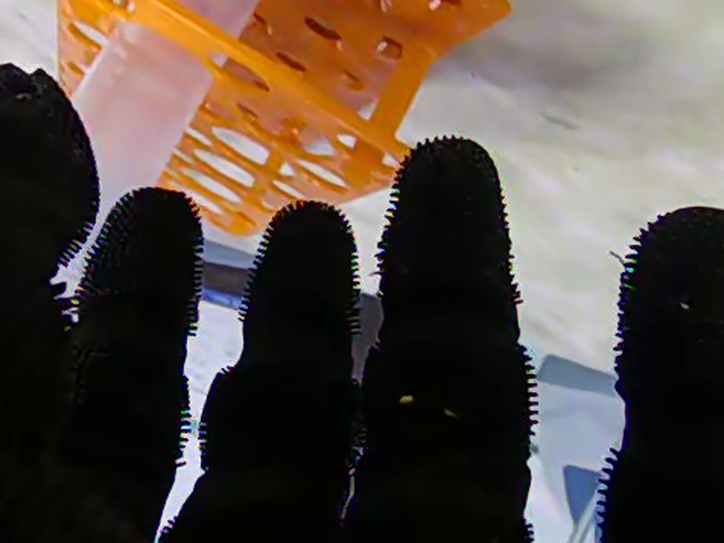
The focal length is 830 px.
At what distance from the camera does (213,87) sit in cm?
21.0

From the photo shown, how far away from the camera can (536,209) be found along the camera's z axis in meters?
0.341

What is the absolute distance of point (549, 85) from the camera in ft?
0.820

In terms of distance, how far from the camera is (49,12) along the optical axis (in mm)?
384

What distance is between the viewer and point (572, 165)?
0.952ft

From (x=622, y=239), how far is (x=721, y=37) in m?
0.138

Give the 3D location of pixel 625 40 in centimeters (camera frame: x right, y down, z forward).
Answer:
(6.3, -5.7, 21.5)

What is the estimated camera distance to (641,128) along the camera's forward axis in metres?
0.251

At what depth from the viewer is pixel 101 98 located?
191 millimetres

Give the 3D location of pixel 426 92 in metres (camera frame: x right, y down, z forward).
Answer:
(0.020, -0.060, 0.285)

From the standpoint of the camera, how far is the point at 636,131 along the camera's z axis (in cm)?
25.4

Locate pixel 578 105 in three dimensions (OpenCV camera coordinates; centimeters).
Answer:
(6.1, -4.8, 25.2)

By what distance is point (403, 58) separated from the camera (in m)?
0.235
